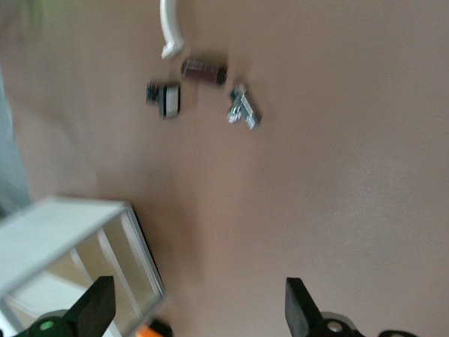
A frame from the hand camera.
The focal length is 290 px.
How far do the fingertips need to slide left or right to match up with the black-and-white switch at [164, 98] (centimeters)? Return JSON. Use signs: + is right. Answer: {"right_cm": -7.3}
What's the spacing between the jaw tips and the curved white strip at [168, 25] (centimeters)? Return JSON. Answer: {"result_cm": 37.5}
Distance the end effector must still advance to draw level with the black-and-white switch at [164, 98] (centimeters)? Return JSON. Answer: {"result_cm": 29.9}
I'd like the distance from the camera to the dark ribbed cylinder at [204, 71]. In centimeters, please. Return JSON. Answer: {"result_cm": 39.9}
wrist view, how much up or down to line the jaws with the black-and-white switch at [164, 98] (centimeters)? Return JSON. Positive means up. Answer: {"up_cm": 16.7}
